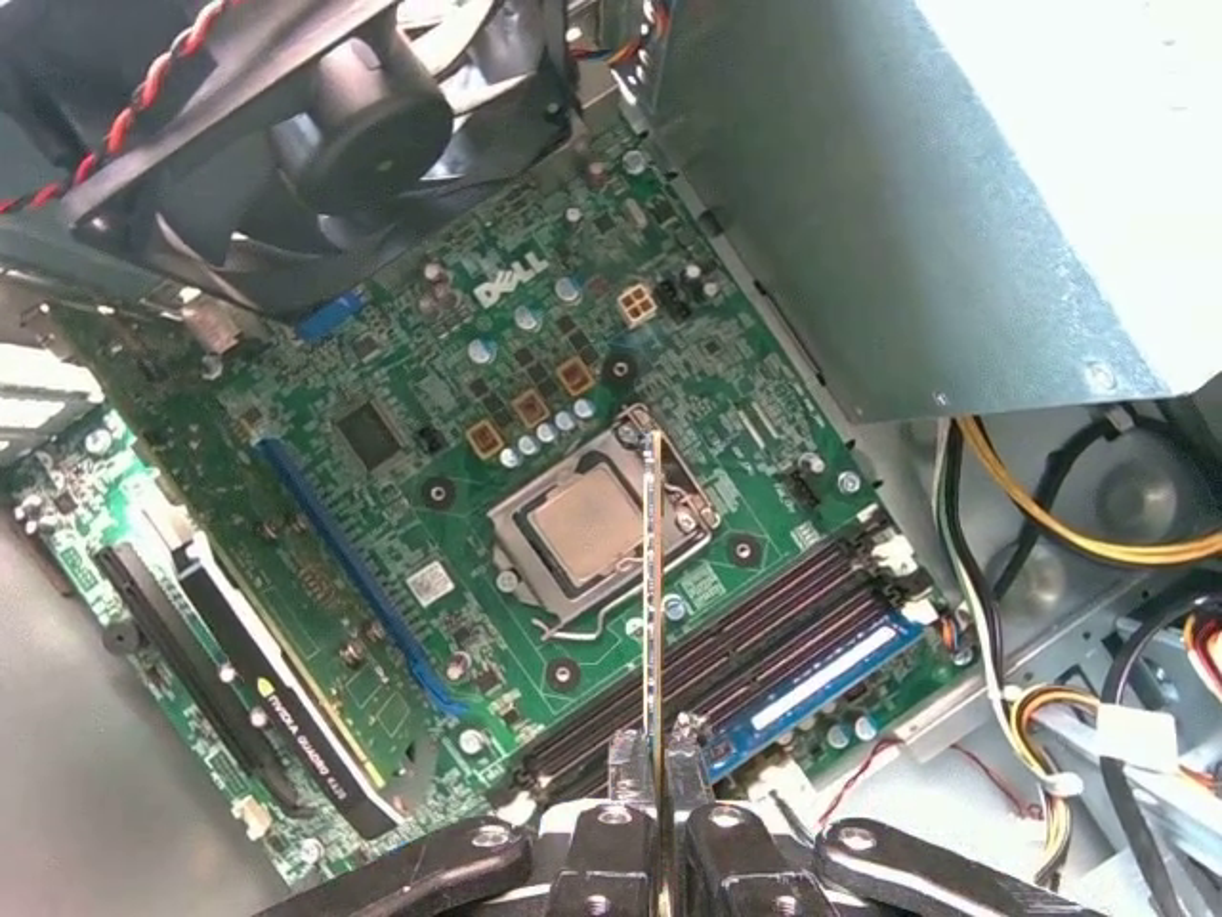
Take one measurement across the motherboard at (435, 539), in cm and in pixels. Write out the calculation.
Physical size ≈ 25.2 cm
Edges: (107, 644), (823, 415)
Size in the image = √((823 − 107)² + (644 − 415)²) = 752 px
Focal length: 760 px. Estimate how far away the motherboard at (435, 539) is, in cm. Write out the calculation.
Distance from the camera = focal length × physical size ÷ size in the image = 760 × 25.2 ÷ 752 = 25.5 cm
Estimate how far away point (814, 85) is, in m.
0.160
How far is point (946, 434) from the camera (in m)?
0.253
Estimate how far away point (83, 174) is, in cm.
11.4
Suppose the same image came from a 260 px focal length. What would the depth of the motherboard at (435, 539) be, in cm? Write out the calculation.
Distance from the camera = focal length × physical size ÷ size in the image = 260 × 25.2 ÷ 752 = 8.7 cm
